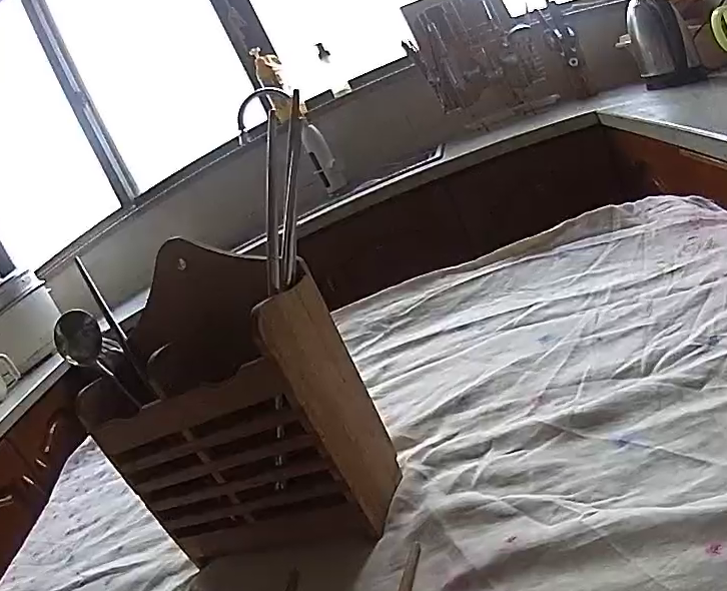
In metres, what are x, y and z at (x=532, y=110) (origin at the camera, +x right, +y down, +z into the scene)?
(0.432, -0.520, 1.586)

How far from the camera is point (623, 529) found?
0.758 ft

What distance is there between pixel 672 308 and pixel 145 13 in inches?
85.43

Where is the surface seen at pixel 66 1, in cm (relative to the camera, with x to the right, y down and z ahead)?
(-113.1, -120.8, 199.4)

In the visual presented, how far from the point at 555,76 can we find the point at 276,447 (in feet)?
4.986

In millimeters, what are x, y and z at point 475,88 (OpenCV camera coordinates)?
(279, -571, 1588)

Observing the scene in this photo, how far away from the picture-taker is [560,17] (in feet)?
4.848

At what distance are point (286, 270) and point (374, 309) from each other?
0.315m

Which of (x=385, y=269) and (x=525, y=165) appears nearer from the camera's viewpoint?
(x=525, y=165)

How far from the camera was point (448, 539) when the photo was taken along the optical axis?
0.928ft

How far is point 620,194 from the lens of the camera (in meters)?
1.239

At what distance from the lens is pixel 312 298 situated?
33.3 centimetres

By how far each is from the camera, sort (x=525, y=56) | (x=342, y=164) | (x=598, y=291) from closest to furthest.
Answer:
(x=598, y=291), (x=525, y=56), (x=342, y=164)

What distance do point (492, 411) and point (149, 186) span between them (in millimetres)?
2078

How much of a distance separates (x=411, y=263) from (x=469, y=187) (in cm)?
21.4

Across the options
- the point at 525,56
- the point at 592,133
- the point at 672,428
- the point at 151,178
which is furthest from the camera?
the point at 151,178

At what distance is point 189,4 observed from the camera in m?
1.966

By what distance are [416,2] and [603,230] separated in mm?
1280

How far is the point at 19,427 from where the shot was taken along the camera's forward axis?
129.5cm

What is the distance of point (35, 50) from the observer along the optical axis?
80.46 inches

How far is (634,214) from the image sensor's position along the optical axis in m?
0.565

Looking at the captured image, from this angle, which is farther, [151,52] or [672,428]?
[151,52]

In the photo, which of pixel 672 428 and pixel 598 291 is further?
pixel 598 291
